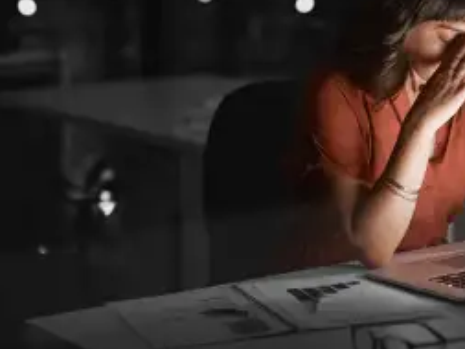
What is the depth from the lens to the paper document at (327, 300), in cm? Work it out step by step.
Edge pixels: (236, 284), (442, 312)
Actual size across the line of sight ≈ 24.7 cm
Size in pixels = √((442 - 236)² + (312 - 284)²) = 208 px
Focal length ≈ 1310 px
Depth = focal length · actual size / size in pixels = 1310 · 24.7 / 208 = 155.6 cm
